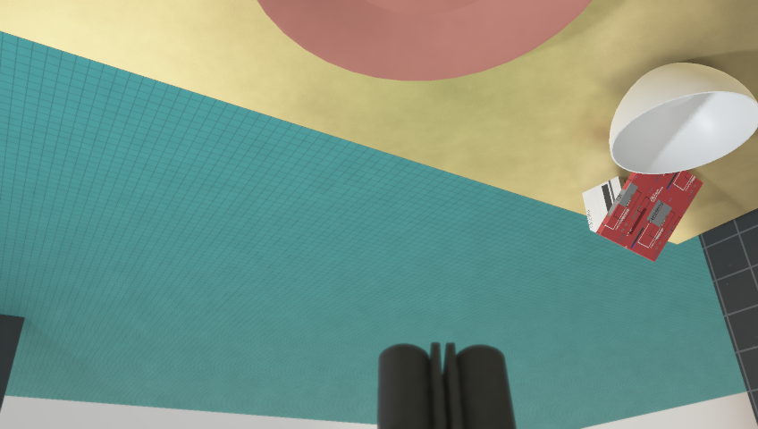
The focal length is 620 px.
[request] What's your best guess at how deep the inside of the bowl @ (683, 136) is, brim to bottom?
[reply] 1.6 inches
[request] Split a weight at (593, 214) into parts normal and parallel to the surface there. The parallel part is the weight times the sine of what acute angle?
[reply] 90 degrees
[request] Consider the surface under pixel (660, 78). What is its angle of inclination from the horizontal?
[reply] 61 degrees
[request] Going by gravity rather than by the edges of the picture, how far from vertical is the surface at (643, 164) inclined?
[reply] 9 degrees
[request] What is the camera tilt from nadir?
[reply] 61 degrees
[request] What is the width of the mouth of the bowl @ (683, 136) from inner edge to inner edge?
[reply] 3.5 inches
